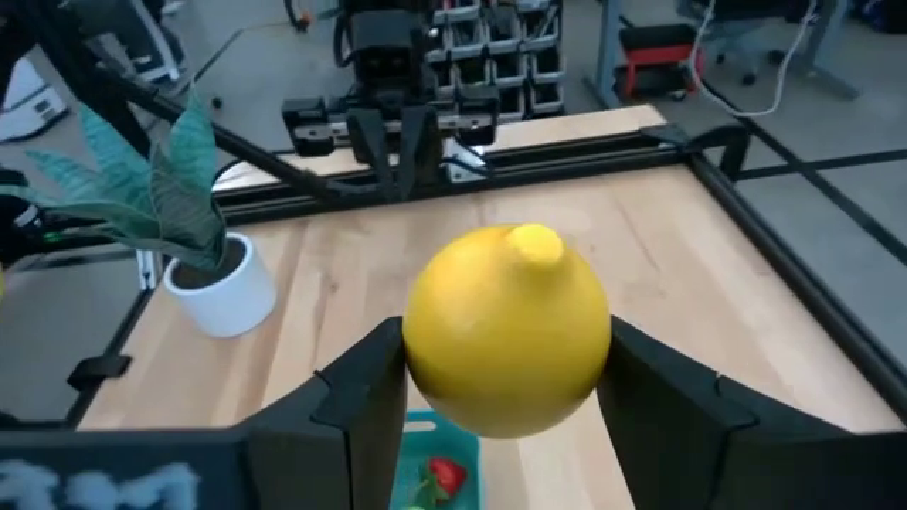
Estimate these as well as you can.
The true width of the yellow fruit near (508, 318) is 0.04 m.
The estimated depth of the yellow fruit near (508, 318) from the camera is 0.08 m.
